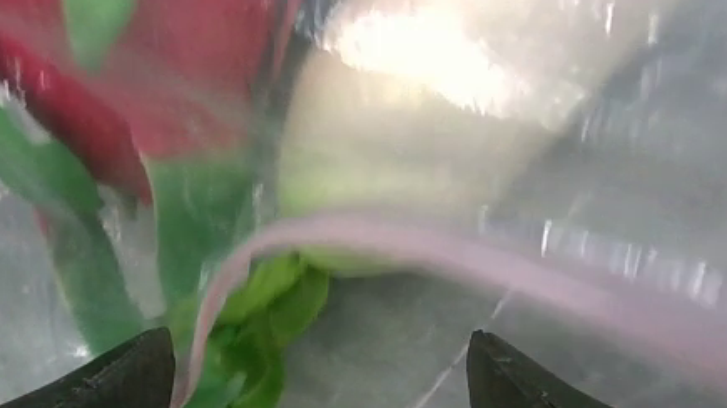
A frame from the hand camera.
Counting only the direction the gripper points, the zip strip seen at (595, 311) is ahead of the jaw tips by 2.6 cm.
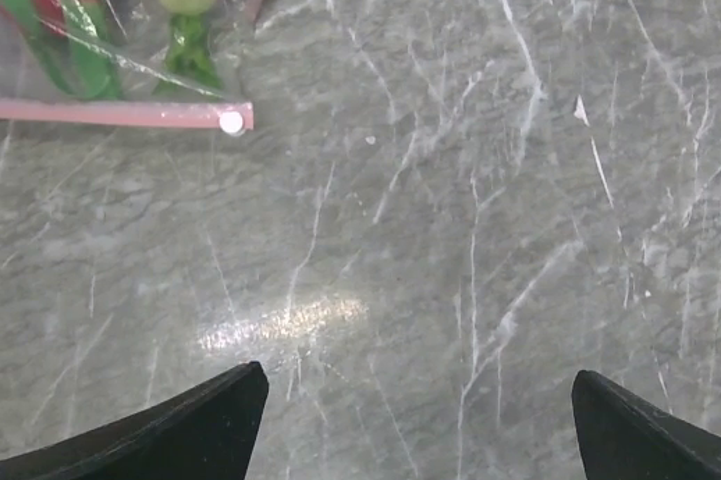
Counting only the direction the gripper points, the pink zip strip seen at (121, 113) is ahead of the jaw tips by 24.8 cm.
